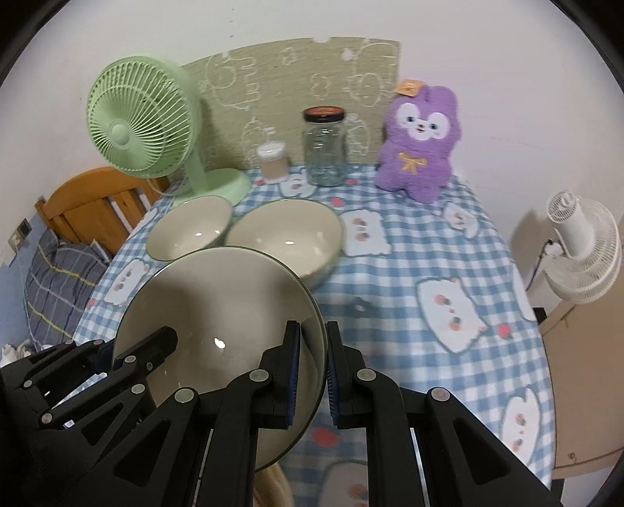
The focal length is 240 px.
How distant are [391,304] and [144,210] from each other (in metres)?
0.73

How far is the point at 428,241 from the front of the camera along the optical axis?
31.7 cm

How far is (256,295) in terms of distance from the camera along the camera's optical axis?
0.465 feet

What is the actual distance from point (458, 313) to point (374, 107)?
38.6 centimetres

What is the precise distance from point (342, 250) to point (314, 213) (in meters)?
0.07

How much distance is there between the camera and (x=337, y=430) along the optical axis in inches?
7.03

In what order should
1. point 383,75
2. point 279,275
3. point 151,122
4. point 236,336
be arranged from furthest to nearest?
point 383,75
point 151,122
point 236,336
point 279,275

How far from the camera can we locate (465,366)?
0.653 feet

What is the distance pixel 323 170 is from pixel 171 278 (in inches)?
13.04

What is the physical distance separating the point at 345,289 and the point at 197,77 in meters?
0.49

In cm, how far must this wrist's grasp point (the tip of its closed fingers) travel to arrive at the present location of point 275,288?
3.3

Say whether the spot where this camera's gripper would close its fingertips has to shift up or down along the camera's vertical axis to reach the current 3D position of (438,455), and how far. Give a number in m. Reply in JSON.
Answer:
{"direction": "down", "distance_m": 0.016}

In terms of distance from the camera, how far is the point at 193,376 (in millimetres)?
137

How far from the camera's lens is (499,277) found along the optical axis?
260 millimetres

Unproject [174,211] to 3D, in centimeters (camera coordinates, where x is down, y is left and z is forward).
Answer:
(-8.2, 19.9, 30.6)

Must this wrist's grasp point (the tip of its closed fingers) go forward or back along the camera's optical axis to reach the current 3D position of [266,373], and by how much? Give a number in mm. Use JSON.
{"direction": "back", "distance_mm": 51}

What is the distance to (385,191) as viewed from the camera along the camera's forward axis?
407 mm

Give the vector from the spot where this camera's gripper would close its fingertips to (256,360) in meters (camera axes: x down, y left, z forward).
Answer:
(0.022, 0.035, 0.014)

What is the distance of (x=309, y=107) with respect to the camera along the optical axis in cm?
38.8

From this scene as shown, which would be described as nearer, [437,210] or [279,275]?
[279,275]

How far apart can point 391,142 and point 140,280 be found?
0.47 m

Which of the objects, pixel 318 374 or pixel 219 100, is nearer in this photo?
pixel 318 374

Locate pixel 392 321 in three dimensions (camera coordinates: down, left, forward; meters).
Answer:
(0.058, -0.090, 0.245)

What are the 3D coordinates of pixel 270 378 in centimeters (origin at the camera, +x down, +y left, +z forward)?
(3.8, 1.4, 7.6)

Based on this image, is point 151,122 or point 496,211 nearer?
point 151,122

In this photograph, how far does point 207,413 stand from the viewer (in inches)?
2.47

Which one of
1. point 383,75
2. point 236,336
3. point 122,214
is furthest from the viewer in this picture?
point 122,214
